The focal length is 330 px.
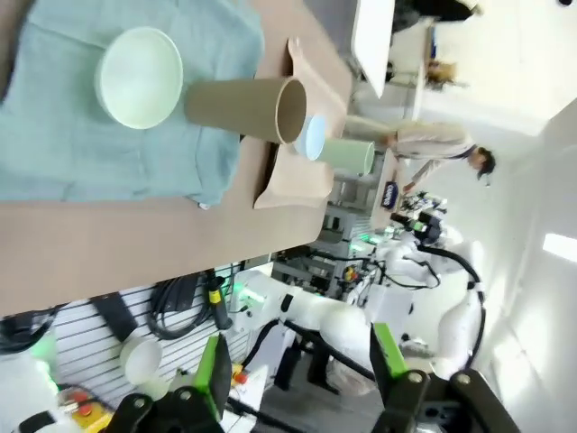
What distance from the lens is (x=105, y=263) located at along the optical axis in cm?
39.8

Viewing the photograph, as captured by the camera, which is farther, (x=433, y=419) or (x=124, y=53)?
(x=124, y=53)

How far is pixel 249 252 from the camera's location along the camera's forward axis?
2.419 ft

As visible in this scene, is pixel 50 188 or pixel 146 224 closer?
pixel 50 188

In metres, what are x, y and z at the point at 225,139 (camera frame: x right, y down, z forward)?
(-0.095, -0.137, 0.515)

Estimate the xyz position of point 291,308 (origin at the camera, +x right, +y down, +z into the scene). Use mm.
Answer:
(22, 254, 958)

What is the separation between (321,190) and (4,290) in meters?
0.860

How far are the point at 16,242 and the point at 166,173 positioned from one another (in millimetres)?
227

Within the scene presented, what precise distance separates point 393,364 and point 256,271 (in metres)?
0.959

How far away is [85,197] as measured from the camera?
33.9 cm

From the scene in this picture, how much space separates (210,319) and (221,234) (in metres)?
0.418

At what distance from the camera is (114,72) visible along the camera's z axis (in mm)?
311

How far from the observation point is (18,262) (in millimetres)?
279

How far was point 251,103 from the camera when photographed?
14.69 inches

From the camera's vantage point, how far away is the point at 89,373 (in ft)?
1.811

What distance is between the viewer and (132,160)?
0.384 m

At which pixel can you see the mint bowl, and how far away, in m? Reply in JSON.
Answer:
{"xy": [140, 78], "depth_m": 0.343}
